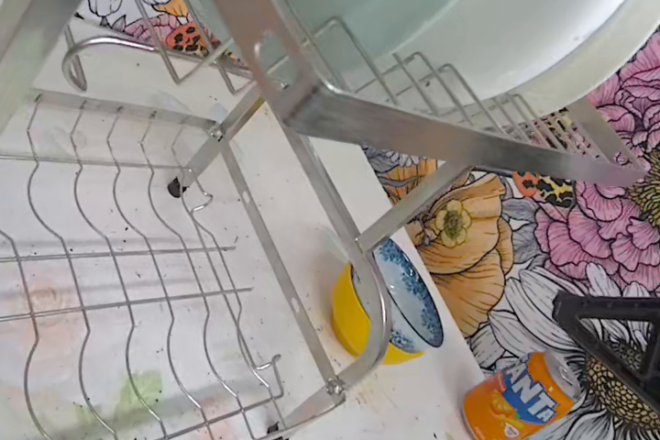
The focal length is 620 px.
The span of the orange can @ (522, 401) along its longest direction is 11.4 centimeters.
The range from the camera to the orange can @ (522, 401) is 63.9 centimeters.
